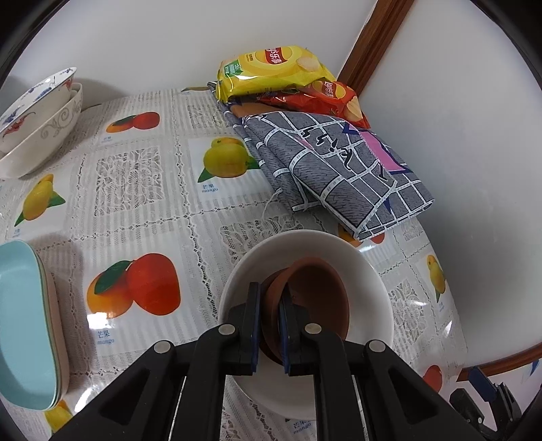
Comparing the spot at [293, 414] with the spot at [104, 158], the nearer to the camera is the spot at [293, 414].
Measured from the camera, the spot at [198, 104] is 27.9 cm away.
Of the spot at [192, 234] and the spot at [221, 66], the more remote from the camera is the spot at [221, 66].
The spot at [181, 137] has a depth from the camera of 22.9 cm.
